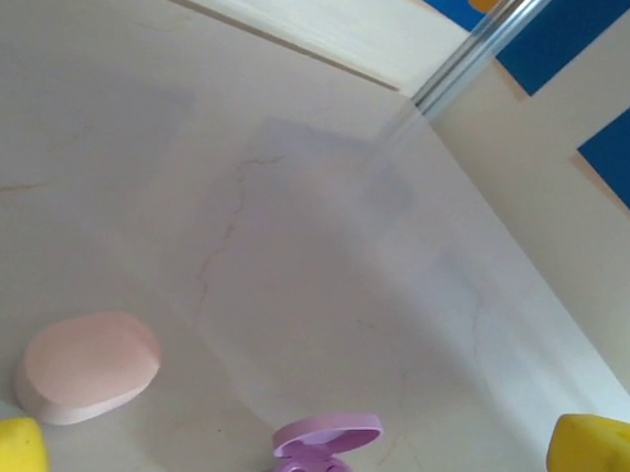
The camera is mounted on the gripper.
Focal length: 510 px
With the gripper camera view in mind, would the pale pink case at (86,364) be narrower than 1 in? Format: JSON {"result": false}
left or right: which way should the pale pink case at (86,364) move to be centred horizontally in the shot? Format: JSON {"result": "right"}
